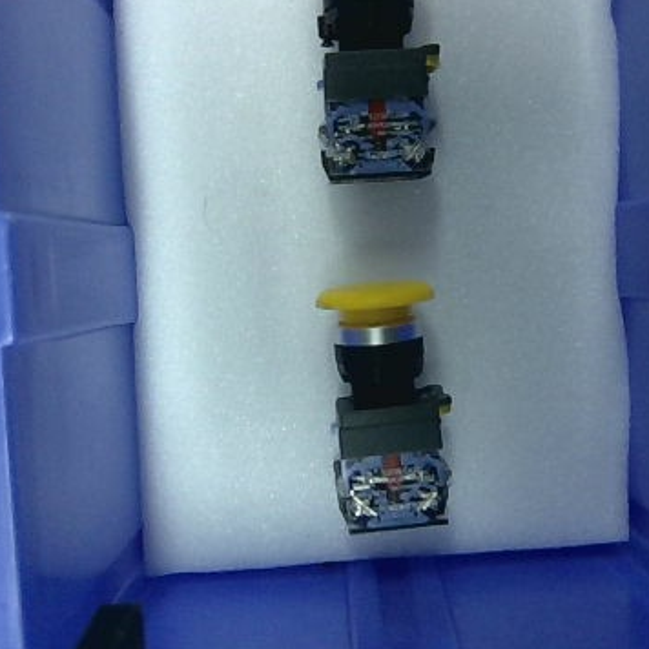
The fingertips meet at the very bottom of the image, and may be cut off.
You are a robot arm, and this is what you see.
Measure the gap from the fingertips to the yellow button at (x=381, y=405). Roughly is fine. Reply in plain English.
roughly 0.11 metres
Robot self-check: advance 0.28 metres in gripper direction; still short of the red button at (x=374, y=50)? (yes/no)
No.
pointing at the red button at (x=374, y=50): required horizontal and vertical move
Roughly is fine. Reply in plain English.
Just 0.00 metres to the left and 0.13 metres up.
